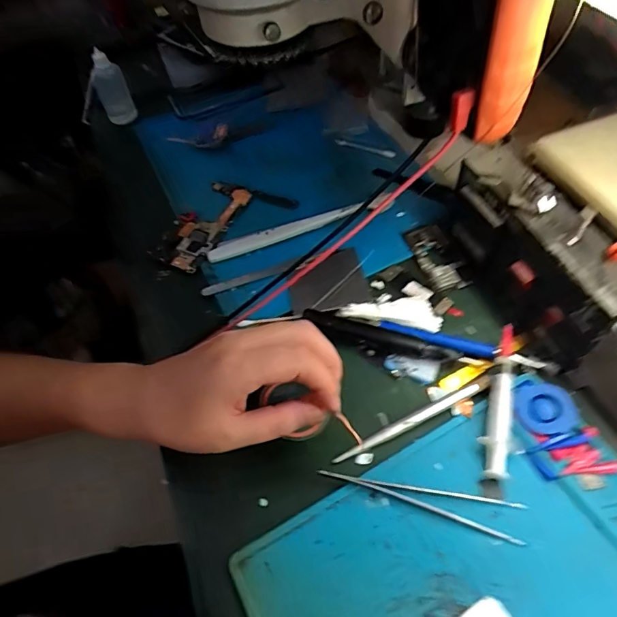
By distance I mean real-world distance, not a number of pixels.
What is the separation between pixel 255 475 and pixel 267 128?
0.416 meters

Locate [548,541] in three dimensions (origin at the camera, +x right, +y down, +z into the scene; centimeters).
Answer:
(14.5, 14.1, 28.2)

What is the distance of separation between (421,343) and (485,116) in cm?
16.4

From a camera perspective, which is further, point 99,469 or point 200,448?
point 99,469

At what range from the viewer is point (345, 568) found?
0.929 ft

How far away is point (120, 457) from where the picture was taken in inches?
44.30

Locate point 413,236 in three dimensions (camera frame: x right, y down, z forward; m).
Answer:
(0.097, -0.066, 0.431)

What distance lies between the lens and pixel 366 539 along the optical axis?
0.956ft

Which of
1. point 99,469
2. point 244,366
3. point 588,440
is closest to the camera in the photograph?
point 244,366

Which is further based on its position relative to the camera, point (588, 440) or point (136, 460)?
point (136, 460)

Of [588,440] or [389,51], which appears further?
[389,51]

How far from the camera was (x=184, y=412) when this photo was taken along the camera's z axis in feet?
0.922

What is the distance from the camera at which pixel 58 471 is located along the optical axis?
3.627ft

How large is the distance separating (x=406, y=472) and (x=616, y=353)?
16.1 cm

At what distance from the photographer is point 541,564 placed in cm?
27.6

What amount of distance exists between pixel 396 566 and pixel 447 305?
0.201 metres

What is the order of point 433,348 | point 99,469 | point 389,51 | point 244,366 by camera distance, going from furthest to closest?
point 99,469 → point 389,51 → point 433,348 → point 244,366

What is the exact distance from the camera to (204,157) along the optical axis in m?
0.551

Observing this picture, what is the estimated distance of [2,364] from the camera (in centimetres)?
35.0

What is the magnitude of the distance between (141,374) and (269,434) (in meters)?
0.095

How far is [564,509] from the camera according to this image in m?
0.293

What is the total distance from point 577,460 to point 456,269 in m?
0.176

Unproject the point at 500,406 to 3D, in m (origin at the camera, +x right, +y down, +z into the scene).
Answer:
(0.133, 0.067, 0.323)
